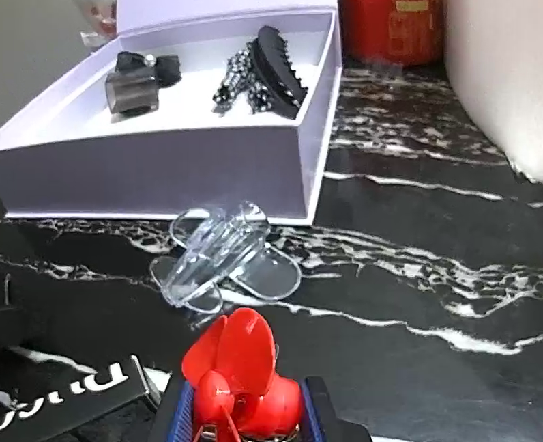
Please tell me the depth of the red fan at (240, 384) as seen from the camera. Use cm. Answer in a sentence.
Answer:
The red fan at (240, 384) is at a depth of 10.0cm.
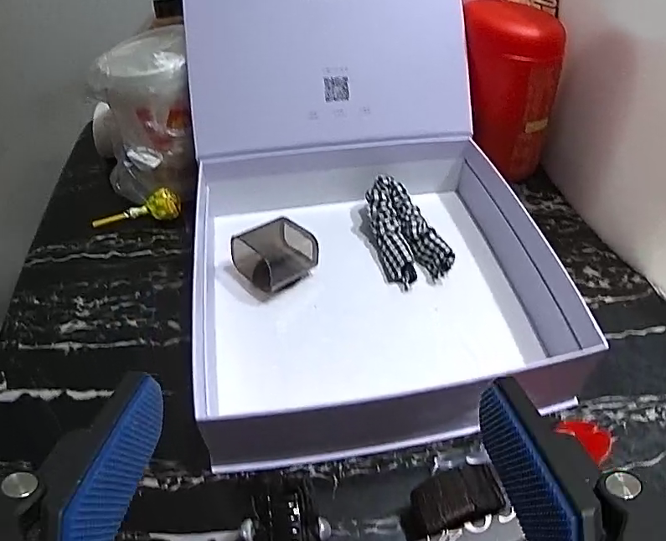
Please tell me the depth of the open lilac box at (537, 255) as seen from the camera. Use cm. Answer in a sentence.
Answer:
The open lilac box at (537, 255) is at a depth of 32.7cm.
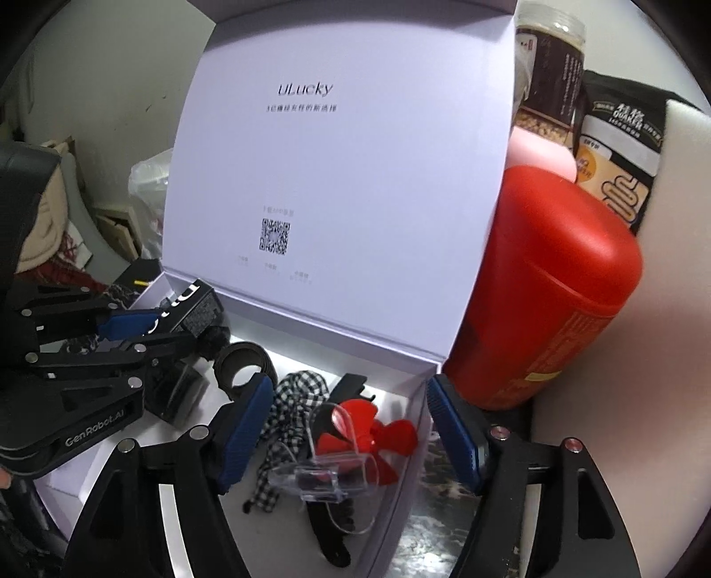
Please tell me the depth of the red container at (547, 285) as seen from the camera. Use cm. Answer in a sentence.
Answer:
The red container at (547, 285) is at a depth of 9.6cm.
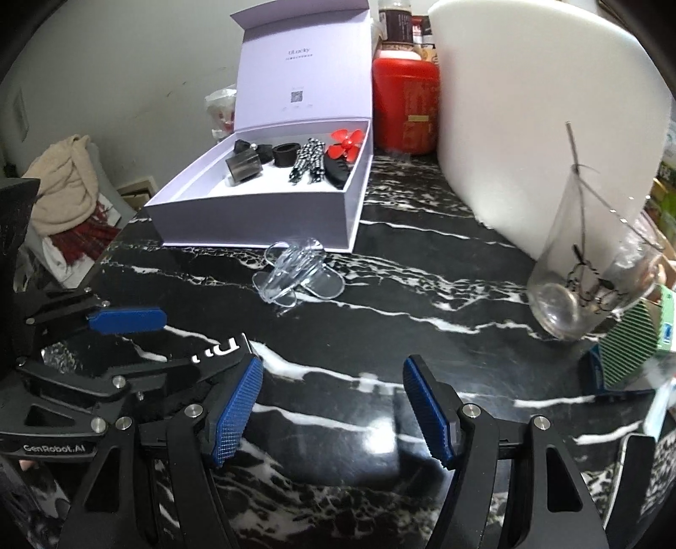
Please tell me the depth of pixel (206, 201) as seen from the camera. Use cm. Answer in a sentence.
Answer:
Pixel (206, 201) is at a depth of 20.3cm.
